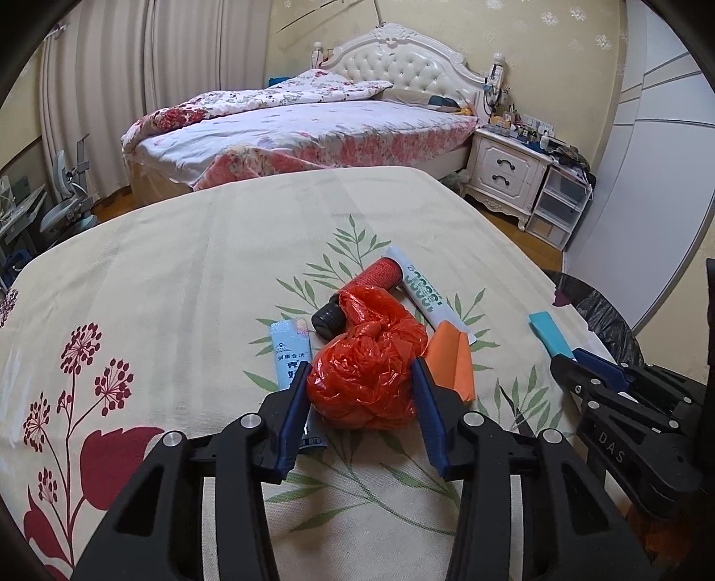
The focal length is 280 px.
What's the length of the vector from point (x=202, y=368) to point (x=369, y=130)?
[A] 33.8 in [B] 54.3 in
[A]

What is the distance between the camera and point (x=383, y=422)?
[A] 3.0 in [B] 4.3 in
[B]

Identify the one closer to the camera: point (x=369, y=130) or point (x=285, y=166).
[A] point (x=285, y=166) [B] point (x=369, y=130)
[A]

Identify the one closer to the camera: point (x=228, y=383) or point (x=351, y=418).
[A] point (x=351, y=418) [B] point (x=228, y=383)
[A]

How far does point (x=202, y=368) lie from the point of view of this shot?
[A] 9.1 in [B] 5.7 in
[B]

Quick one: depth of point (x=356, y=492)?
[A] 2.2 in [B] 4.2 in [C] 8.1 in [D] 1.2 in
[B]

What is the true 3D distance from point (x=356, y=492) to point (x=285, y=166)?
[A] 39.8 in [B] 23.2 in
[B]

